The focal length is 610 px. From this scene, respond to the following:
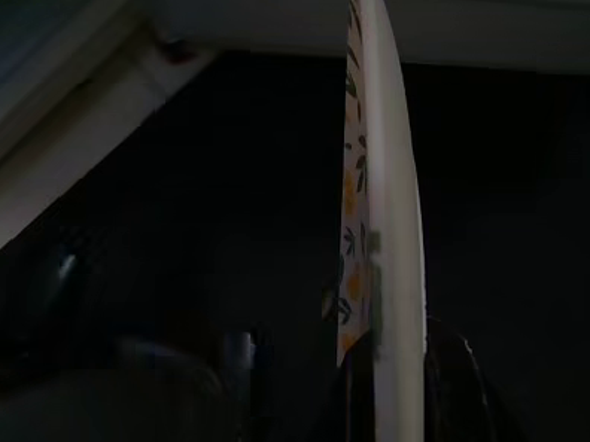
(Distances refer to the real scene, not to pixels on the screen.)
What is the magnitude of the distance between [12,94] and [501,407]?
670 mm

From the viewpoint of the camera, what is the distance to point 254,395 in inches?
24.89

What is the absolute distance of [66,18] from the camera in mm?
617

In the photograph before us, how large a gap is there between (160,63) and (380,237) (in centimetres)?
65.5

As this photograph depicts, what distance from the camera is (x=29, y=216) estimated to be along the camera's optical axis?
2.256 ft

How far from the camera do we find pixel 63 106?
68.5cm

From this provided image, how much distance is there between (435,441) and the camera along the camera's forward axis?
0.07 m

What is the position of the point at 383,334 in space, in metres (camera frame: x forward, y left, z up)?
(0.077, -0.012, -0.015)

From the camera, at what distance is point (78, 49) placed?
652 mm

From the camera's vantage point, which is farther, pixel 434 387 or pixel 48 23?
pixel 48 23

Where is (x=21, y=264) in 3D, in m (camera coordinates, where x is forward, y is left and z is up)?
(0.679, 0.294, -0.048)

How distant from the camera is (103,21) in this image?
2.079 feet

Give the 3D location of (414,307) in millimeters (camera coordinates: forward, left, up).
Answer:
(79, -16, -12)

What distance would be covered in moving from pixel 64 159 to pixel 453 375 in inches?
26.52

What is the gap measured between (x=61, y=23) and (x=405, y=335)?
0.63 metres

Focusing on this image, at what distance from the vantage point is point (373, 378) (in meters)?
0.08

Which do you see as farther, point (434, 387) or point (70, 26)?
point (70, 26)

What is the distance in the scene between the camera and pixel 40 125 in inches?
26.96
